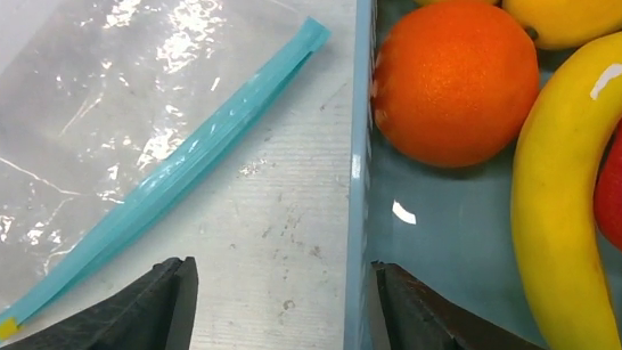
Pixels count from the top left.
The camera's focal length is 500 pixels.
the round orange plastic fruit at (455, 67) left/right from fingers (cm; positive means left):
-7
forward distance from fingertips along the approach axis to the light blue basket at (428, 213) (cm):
9
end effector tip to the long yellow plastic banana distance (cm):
15
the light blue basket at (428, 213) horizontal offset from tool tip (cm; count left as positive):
-8
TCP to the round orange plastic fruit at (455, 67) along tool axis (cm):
9
